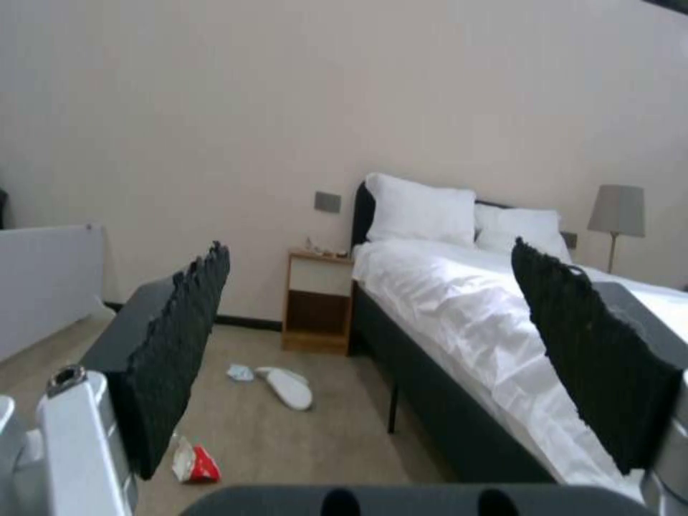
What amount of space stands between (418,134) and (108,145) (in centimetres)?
192.5

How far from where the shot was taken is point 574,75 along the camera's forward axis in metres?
2.460

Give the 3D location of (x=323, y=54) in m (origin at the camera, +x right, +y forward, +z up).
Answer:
(-0.136, 2.186, 0.964)

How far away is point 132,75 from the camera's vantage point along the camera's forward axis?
2.015m

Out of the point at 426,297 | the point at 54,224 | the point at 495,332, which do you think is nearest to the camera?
the point at 495,332

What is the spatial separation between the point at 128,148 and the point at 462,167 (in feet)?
7.052

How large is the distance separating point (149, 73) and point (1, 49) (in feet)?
2.382

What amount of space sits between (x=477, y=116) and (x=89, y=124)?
2438 mm

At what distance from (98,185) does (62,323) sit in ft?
2.143

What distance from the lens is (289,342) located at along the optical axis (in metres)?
2.061

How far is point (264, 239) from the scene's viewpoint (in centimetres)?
225.4

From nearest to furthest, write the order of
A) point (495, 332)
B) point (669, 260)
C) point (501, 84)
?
point (495, 332)
point (501, 84)
point (669, 260)

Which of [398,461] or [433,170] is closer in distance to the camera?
[398,461]

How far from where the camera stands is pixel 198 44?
205.9cm

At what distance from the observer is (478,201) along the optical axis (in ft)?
8.166

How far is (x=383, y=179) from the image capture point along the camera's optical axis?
2.232 m

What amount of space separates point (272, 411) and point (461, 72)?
200.2 cm

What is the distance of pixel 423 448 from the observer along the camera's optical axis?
4.430 ft

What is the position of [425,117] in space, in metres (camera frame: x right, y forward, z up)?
(0.542, 2.345, 0.713)

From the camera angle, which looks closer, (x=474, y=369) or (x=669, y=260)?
(x=474, y=369)

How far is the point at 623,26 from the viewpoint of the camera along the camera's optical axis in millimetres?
2465

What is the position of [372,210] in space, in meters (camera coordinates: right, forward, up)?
(0.175, 2.243, 0.230)

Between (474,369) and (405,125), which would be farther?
(405,125)
